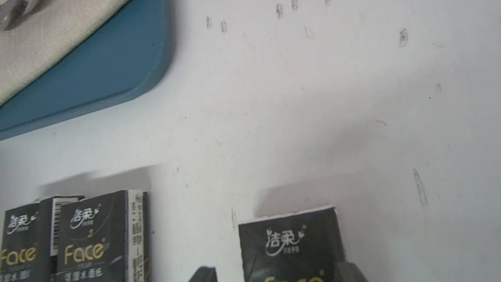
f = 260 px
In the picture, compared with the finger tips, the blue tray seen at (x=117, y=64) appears higher.
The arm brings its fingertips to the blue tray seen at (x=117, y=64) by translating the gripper 0.100 m left, 0.038 m up and 0.122 m forward.
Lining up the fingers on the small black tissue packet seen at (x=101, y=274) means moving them 0.081 m left and 0.040 m down.
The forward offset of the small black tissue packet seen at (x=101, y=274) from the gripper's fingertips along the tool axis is 0.027 m.
